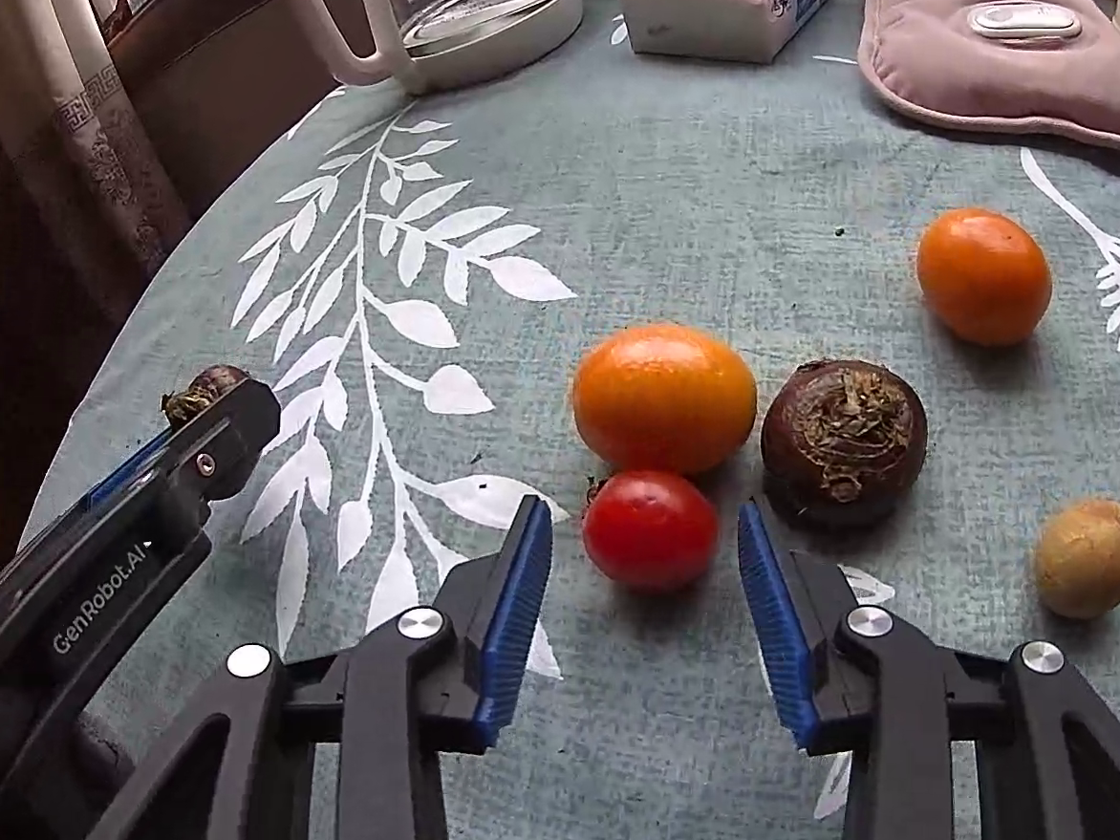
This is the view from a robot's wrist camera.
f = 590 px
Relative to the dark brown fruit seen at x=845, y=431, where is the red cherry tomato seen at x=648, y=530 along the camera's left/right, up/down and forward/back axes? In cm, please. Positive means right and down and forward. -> (-4.4, 1.9, -0.6)
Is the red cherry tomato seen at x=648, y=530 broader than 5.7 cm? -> nope
